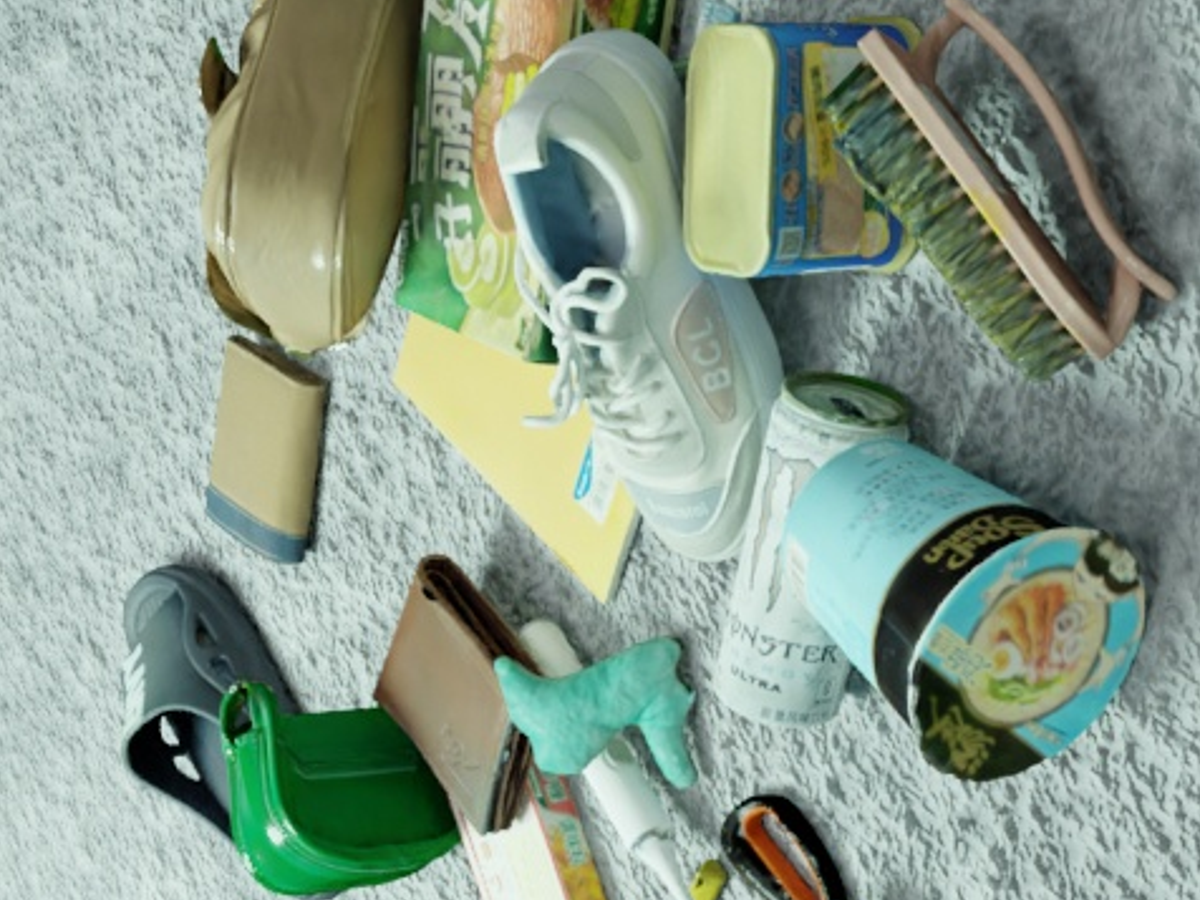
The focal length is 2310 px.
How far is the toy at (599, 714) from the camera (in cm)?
112.0
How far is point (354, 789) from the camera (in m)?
1.236
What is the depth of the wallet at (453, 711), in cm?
120.5
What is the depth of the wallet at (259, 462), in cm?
136.7
